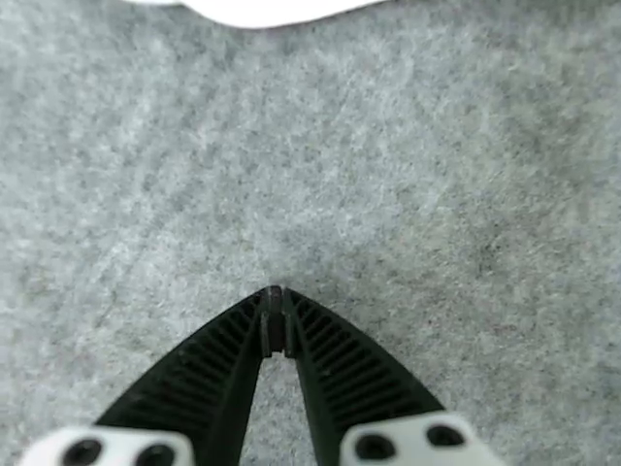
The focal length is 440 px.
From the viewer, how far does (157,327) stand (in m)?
0.126

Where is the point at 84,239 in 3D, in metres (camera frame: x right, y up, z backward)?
(-0.058, -0.003, -0.119)

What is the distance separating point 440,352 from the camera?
133 mm

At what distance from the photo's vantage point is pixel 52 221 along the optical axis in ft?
0.386

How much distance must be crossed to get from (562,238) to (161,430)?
0.114m

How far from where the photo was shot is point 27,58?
108 millimetres

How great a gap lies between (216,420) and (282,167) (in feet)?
0.208

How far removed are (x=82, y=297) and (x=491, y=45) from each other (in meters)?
0.127

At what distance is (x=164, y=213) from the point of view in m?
0.118

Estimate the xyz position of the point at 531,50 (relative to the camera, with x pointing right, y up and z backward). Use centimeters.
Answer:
(5.9, 4.5, -11.2)

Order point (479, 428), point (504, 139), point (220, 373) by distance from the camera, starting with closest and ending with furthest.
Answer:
point (220, 373) < point (504, 139) < point (479, 428)

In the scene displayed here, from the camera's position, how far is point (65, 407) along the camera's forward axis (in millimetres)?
131

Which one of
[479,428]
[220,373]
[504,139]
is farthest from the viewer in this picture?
[479,428]

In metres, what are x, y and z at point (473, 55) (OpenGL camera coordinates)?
(0.044, 0.043, -0.112)

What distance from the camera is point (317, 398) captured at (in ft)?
0.287

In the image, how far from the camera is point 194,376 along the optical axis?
9.1 cm

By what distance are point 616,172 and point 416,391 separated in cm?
8.6

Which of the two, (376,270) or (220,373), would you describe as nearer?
(220,373)

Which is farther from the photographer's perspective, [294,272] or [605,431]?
[605,431]

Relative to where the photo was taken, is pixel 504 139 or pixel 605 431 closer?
pixel 504 139

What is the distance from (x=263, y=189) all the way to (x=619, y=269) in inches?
4.18

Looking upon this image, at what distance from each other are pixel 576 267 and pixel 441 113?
0.061m

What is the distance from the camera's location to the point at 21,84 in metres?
0.109
